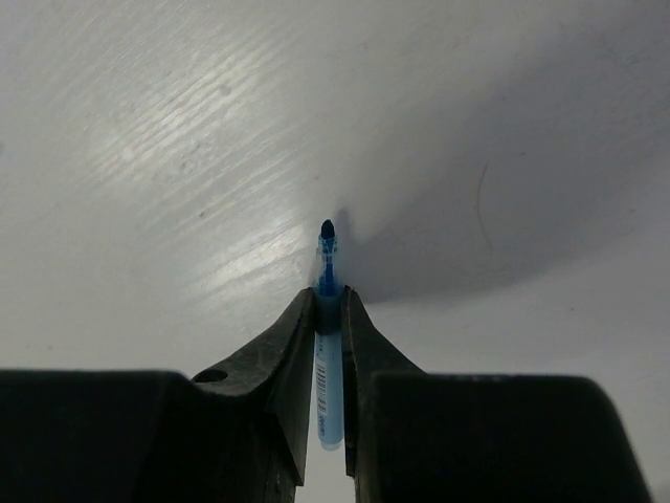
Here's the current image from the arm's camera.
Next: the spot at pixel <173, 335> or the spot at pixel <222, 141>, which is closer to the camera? spot at pixel <222, 141>
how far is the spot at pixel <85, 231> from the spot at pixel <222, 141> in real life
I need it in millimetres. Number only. 68
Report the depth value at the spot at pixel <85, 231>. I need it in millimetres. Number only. 153
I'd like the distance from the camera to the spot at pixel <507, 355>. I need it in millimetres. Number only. 160
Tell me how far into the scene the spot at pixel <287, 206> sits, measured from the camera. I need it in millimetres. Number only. 140
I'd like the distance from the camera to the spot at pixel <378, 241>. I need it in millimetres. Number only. 143
